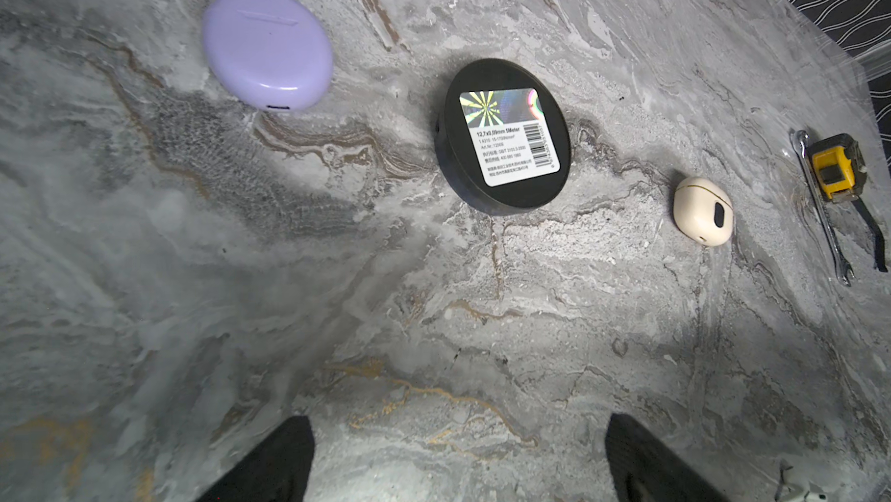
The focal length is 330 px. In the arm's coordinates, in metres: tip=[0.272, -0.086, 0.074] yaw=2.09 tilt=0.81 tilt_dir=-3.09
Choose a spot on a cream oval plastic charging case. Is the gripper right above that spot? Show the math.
Cream oval plastic charging case: at (704, 218)
Going straight down, the gripper lands at: (403, 398)
Offset right in the image ≈ 0.225 m
Offset up in the image ≈ 0.107 m
Image right, in the arm's axes = (cos(yaw), sin(yaw)) = (cos(2.09), sin(2.09)) = (-0.496, 0.868)
Image up, in the arm's axes = (-sin(yaw), cos(yaw)) = (-0.868, -0.496)
Move = offset right * image right + offset up * image up = 0.225 * (-0.496, 0.868) + 0.107 * (-0.868, -0.496) = (-0.204, 0.142) m
Target = tip + move = (0.272, -0.086) + (-0.204, 0.142) = (0.068, 0.056) m
Length of the move = sqrt((-0.204)^2 + 0.142^2) = 0.249 m
Lined up (within 0.02 m)? 0.249 >= 0.02, so no
